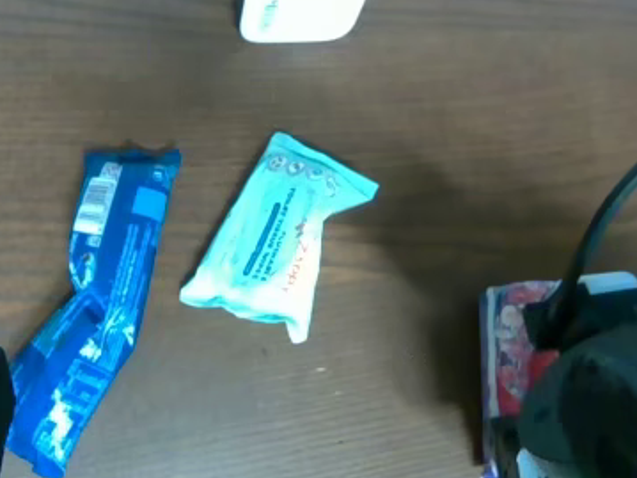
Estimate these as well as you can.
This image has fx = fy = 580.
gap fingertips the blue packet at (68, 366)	9.8 inches
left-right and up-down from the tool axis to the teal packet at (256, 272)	0.6 inches left / 5.2 inches down
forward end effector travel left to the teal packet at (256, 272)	8.4 inches
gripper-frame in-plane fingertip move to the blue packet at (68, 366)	4.5 inches left / 6.0 inches down
